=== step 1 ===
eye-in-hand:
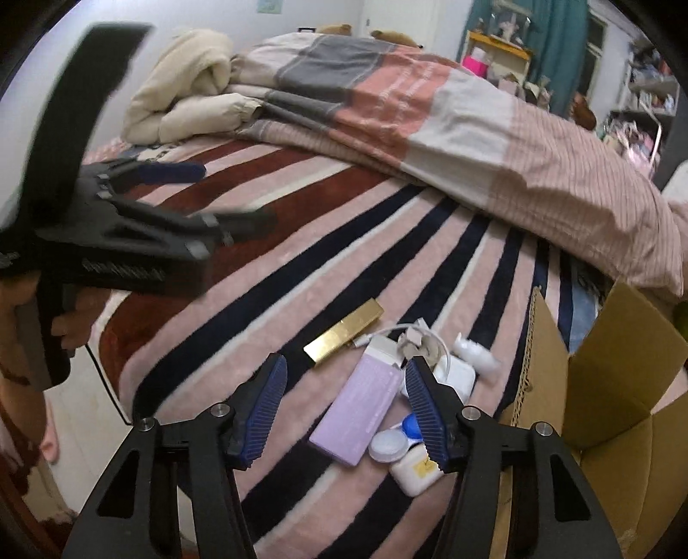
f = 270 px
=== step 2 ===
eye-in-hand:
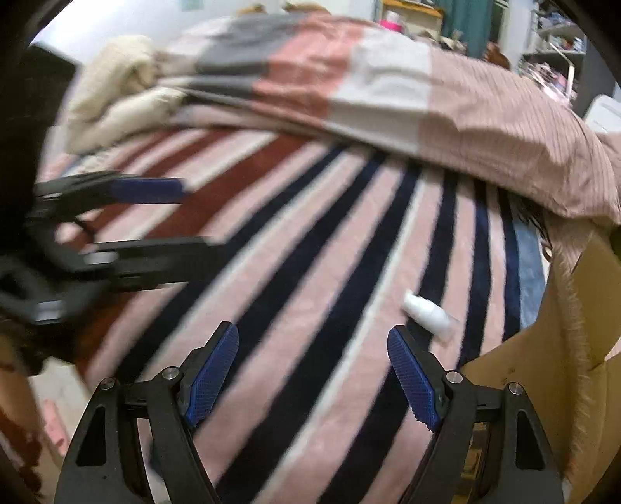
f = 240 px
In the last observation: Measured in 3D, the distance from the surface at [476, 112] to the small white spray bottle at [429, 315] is 34.4 cm.
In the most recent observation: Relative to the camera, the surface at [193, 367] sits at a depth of 7.5 cm.
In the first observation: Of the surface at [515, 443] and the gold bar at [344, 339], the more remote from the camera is the gold bar at [344, 339].
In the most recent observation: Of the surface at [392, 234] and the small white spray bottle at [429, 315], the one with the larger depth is the surface at [392, 234].
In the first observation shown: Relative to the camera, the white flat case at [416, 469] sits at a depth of 16.2 cm.
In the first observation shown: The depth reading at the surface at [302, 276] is 28.6 cm.
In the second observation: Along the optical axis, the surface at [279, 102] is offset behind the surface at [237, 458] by 23.6 cm.
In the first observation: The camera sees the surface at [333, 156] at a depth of 48.3 cm.
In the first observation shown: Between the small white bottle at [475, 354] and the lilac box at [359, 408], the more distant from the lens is the small white bottle.
